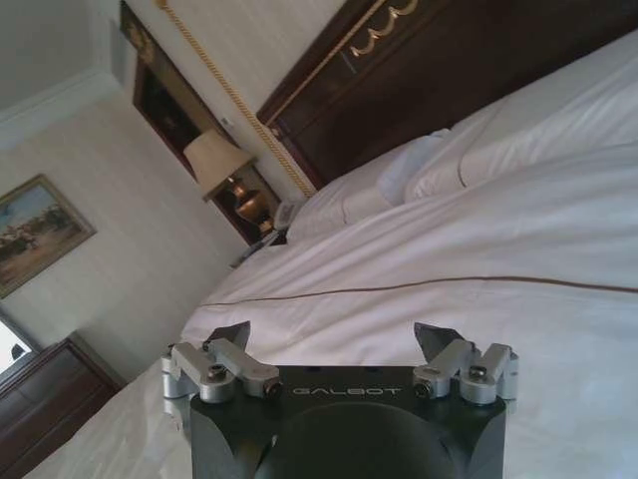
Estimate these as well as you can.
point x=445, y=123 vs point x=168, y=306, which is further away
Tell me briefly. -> Looks like point x=168, y=306.
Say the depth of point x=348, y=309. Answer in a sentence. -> It's roughly 22.7 inches from the lens.
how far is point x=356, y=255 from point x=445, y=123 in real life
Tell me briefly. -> Roughly 32.9 inches in a straight line.
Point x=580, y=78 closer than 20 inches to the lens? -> No
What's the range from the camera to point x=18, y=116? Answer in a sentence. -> The depth is 118.9 inches.
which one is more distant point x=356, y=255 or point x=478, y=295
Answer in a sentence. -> Point x=356, y=255 is further.
